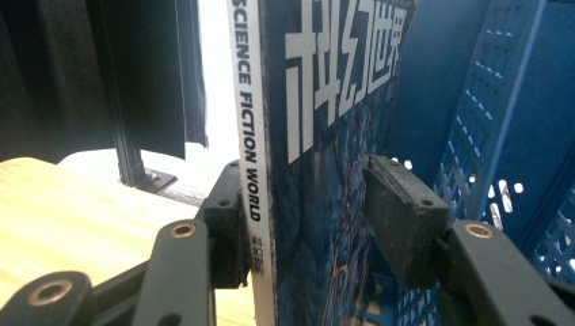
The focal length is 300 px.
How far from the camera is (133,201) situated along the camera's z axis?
39.8 cm

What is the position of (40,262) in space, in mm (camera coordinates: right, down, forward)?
(-251, 102, 298)

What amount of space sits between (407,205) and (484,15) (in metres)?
0.20

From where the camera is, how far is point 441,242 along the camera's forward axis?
72 mm

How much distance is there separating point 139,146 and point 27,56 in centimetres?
53.6

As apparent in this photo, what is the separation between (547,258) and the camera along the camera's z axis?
0.694 ft

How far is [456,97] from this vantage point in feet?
0.72

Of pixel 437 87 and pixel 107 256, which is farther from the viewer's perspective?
pixel 107 256

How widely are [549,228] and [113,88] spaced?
1492 millimetres

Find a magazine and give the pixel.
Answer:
(326,102)

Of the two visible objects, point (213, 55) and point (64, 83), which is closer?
point (64, 83)

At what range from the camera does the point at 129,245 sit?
0.33 metres

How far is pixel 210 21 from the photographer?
64.57 inches

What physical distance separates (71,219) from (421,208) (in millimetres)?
417

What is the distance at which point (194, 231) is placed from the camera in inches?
2.58

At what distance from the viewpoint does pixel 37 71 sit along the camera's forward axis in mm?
1138

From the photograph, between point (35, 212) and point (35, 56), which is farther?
point (35, 56)

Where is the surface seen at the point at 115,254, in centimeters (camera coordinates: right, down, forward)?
(-18.3, 9.9, 31.4)
